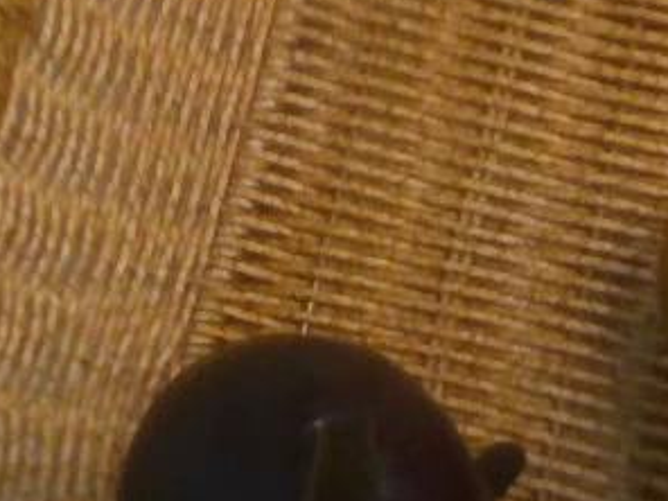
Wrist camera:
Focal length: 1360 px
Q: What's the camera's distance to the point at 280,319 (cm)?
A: 32.4
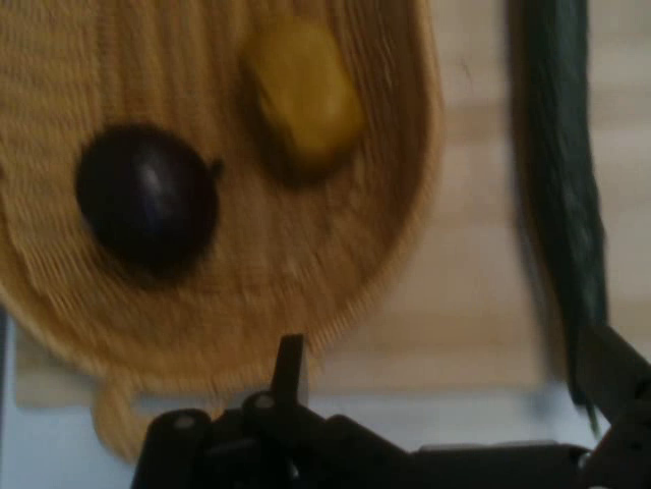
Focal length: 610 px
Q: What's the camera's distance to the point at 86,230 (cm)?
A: 38.4
